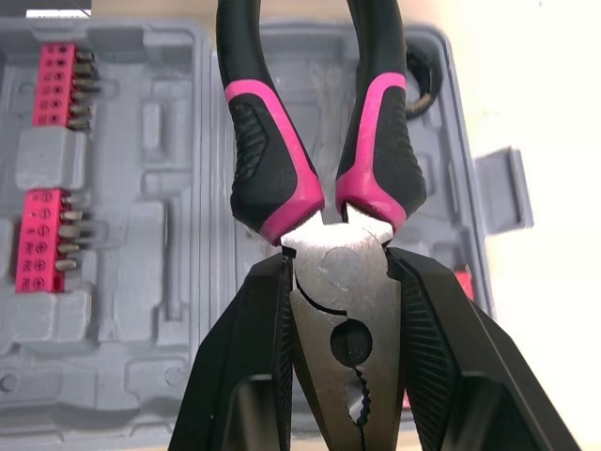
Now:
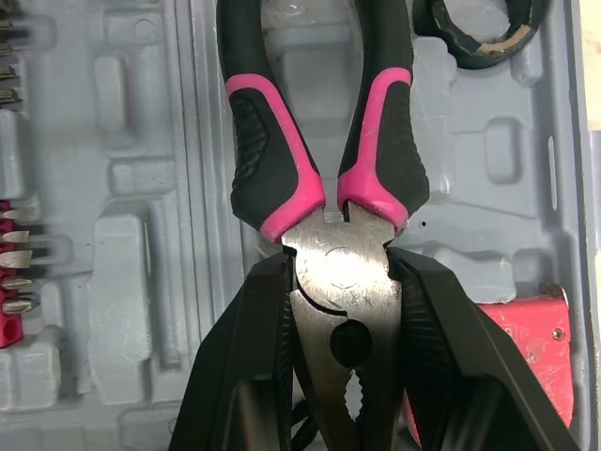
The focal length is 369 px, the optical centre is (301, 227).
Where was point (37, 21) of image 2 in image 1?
[107, 82]
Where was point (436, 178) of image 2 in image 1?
hidden
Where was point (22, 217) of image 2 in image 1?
[78, 203]
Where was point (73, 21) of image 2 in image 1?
[131, 83]
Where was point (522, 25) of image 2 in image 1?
[426, 93]
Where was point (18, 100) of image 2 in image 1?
[89, 127]
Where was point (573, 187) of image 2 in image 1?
[467, 196]
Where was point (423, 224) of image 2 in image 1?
hidden
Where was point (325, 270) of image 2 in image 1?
moved
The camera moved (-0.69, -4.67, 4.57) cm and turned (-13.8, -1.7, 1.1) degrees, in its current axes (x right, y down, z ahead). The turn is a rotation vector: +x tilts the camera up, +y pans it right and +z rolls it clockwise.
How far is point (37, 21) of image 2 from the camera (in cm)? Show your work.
In image 1: (107, 82)
Lens distortion: small
Corrected for the turn = (107, 82) rotated by (13.8, 1.7, -1.1) degrees = (92, -26)
Parallax in x = 92 - 37 = 55 px
Pixels from centre = 92 - 301 = -209 px
Depth = (focal length × move right - pixels from centre × move ahead) / parallax = (369 × (-0.69) - (-209) × 4.57) / 55 = (-254.61 - (-955.13)) / 55 = 700.52 / 55 = 12.7 cm
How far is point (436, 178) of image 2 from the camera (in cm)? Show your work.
In image 1: hidden, so can't triangulate
Estimated depth ≈ 12.5 cm
